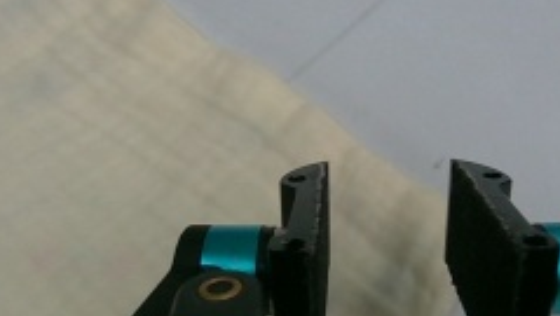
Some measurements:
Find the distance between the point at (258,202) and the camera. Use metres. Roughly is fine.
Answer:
0.14m
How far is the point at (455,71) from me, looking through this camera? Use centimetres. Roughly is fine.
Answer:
16cm
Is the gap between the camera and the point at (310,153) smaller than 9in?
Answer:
Yes
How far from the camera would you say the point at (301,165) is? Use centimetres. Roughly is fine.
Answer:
15cm
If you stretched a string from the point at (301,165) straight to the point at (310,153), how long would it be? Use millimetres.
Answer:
5mm
